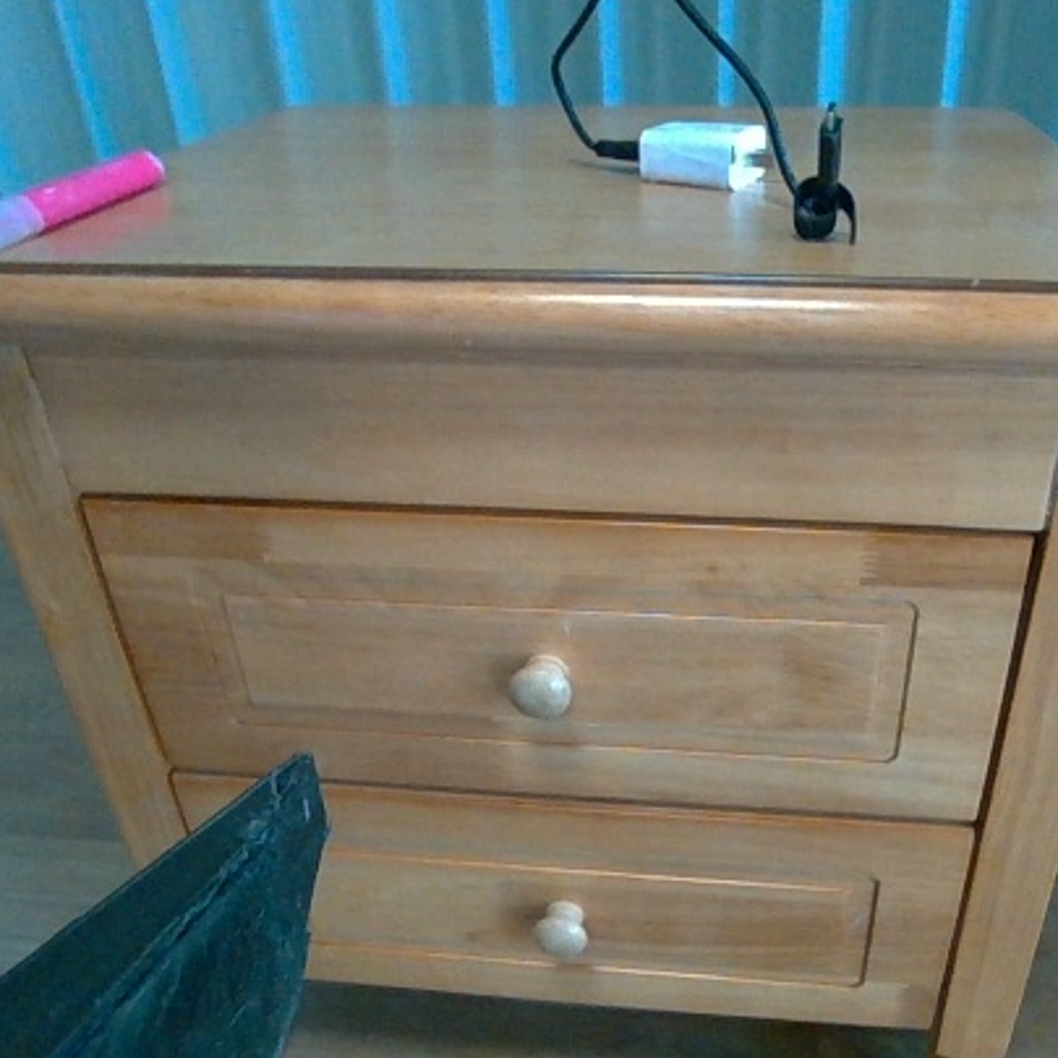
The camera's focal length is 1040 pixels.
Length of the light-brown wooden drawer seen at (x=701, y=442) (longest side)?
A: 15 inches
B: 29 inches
A
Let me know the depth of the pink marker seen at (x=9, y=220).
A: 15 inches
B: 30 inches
A
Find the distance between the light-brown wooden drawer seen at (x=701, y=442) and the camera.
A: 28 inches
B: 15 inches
B
